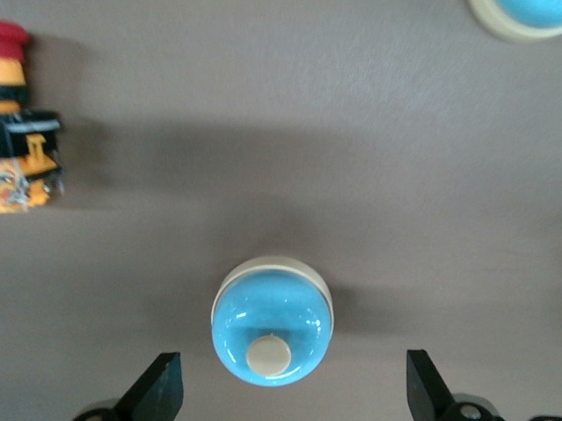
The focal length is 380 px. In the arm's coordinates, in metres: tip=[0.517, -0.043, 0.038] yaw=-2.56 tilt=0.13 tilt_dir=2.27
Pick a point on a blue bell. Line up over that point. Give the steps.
Blue bell: pixel (272, 321)
Where the gripper would land: (294, 350)
Offset right in the picture ~ -0.010 m
Offset up in the picture ~ 0.011 m
Picture right, in the arm's axes = (cos(yaw), sin(yaw)) = (cos(-2.56), sin(-2.56)) = (-0.836, -0.549)
Picture up, in the arm's axes = (-sin(yaw), cos(yaw)) = (0.549, -0.836)
Move = offset right * picture right + offset up * picture up = -0.010 * (-0.836, -0.549) + 0.011 * (0.549, -0.836) = (0.014, -0.004) m
Target = tip + move = (0.517, -0.043) + (0.014, -0.004) = (0.531, -0.047) m
Distance to move = sqrt(0.014**2 + (-0.004)**2) = 0.015 m
Lined up before moving (within 0.02 m)? 0.015 < 0.02, so yes
